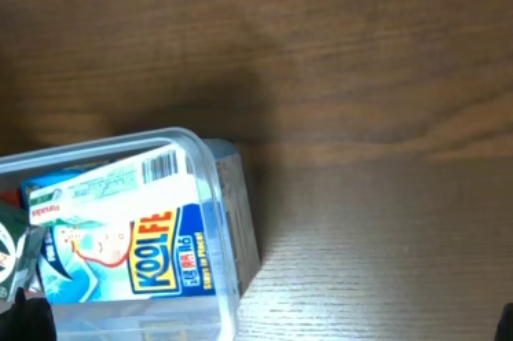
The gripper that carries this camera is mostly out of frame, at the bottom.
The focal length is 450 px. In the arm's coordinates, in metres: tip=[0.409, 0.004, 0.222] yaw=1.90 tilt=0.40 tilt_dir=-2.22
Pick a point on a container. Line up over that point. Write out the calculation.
Container: pixel (162, 329)
Going straight down, the gripper lands at: (349, 191)
Offset right in the picture ≈ -0.125 m
Offset up in the picture ≈ -0.098 m
Picture right, in the arm's axes = (cos(yaw), sin(yaw)) = (cos(1.90), sin(1.90)) = (-0.323, 0.946)
Picture up, in the arm's axes = (-sin(yaw), cos(yaw)) = (-0.946, -0.323)
Move = offset right * picture right + offset up * picture up = -0.125 * (-0.323, 0.946) + (-0.098) * (-0.946, -0.323) = (0.133, -0.087) m
Target = tip + move = (0.409, 0.004) + (0.133, -0.087) = (0.542, -0.083) m
Distance to move = sqrt(0.133^2 + (-0.087)^2) = 0.159 m
Lined up already (within 0.02 m)? 0.159 >= 0.02, so no
